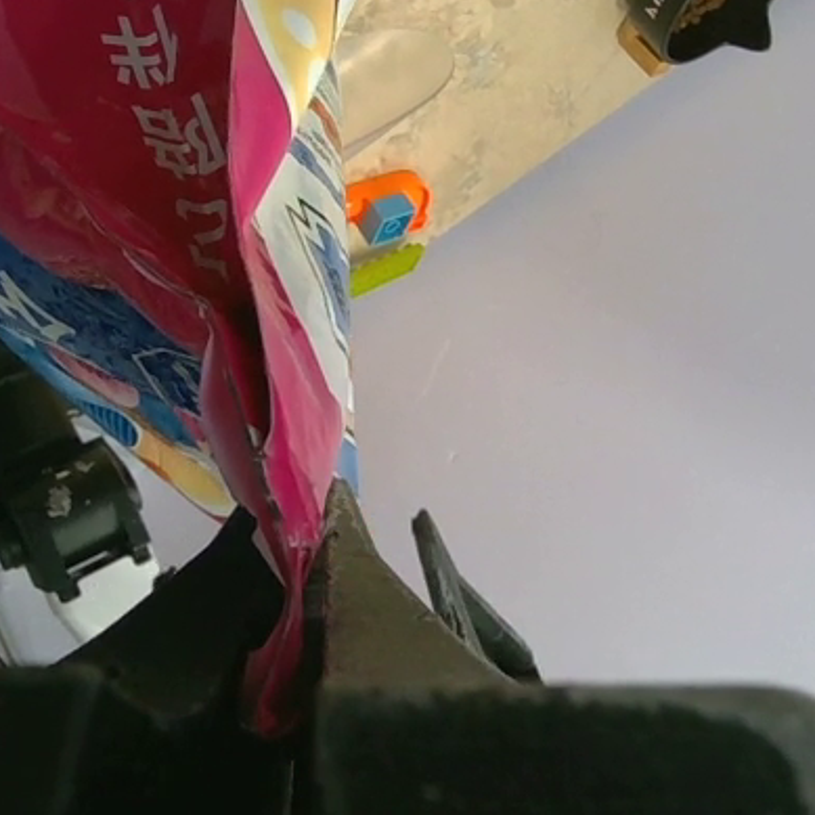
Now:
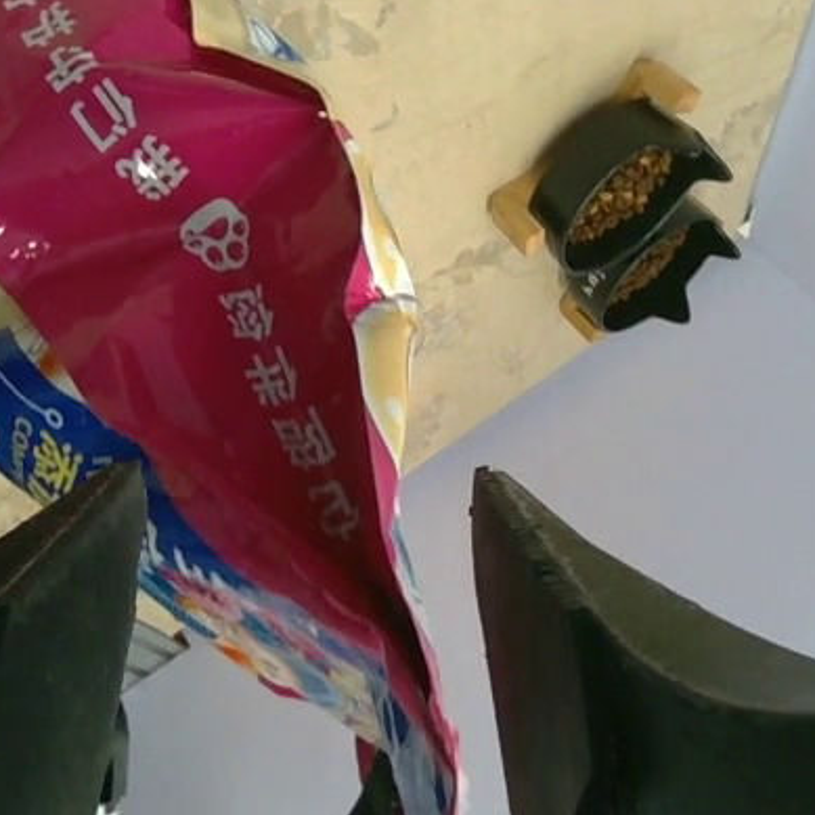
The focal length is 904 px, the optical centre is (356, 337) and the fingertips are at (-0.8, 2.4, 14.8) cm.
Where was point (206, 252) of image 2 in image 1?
out of view
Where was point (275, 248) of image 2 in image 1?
out of view
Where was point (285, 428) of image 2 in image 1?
[154, 119]
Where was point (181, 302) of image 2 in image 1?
out of view
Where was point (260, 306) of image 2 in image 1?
out of view
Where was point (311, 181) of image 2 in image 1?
out of view
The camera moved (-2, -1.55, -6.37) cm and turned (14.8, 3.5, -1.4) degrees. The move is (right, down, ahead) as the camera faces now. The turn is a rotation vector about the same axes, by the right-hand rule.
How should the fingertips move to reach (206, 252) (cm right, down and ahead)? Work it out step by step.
Same point in image 1: out of view, so can't triangulate
Depth ≈ 21.2 cm
Right of the camera = (x - centre x) × depth / focal length = (206 - 356) × 21.2 / 904 = -3.5 cm
Down from the camera = (y - centre y) × depth / focal length = (252 - 337) × 21.2 / 904 = -2.0 cm
From the fingertips = (right, down, depth) - fingertips = (-3.5, -2.0, 21.2) - (-0.8, 2.4, 14.8) = (-2.7, -4.4, 6.4) cm
Between the fingers? no
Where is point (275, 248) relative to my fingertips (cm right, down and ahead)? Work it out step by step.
Same point in image 1: out of view, so can't triangulate
Depth ≈ 20.6 cm
Right of the camera = (x - centre x) × depth / focal length = (275 - 356) × 20.6 / 904 = -1.8 cm
Down from the camera = (y - centre y) × depth / focal length = (248 - 337) × 20.6 / 904 = -2.0 cm
From the fingertips = (right, down, depth) - fingertips = (-1.8, -2.0, 20.6) - (-0.8, 2.4, 14.8) = (-1.0, -4.4, 5.8) cm
Between the fingers? no
